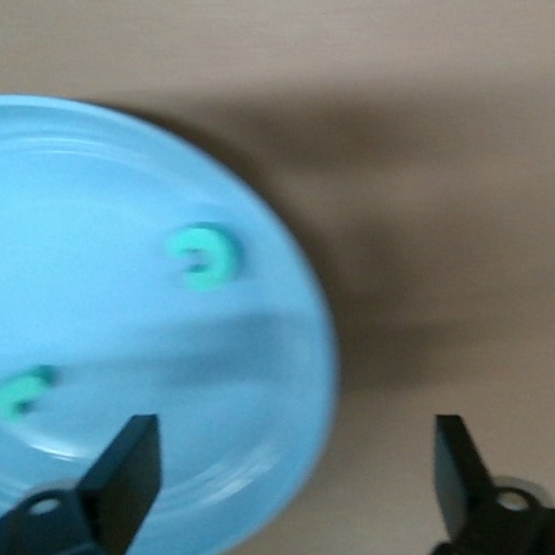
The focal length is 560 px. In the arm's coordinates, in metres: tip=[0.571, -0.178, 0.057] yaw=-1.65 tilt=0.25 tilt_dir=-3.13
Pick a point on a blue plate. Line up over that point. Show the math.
Blue plate: pixel (76, 275)
Spot straight below the gripper: (301, 355)
Offset right in the image ≈ -0.082 m
Offset up in the image ≈ 0.029 m
Image right, in the arm's axes = (cos(yaw), sin(yaw)) = (cos(-1.65), sin(-1.65)) = (-0.079, -0.997)
Image up, in the arm's axes = (-sin(yaw), cos(yaw)) = (0.997, -0.079)
Move = offset right × image right + offset up × image up = -0.082 × (-0.079, -0.997) + 0.029 × (0.997, -0.079) = (0.035, 0.079) m
Goal = tip + move = (0.571, -0.178) + (0.035, 0.079) = (0.606, -0.099) m
Distance to move = √(0.035² + 0.079²) = 0.086 m
Lined up before moving (within 0.02 m)? 0.086 ≥ 0.02, so no
